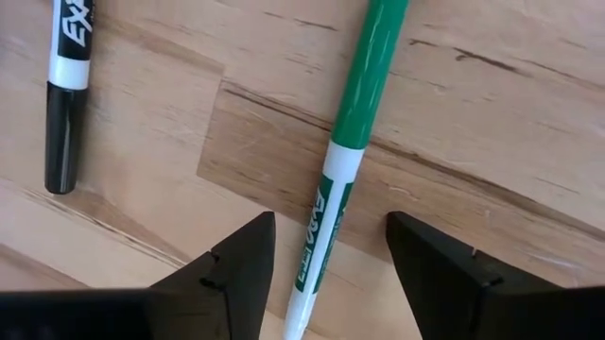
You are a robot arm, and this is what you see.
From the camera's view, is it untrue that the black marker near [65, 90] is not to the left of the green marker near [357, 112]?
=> yes
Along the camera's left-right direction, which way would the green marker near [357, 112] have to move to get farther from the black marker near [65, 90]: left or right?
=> right
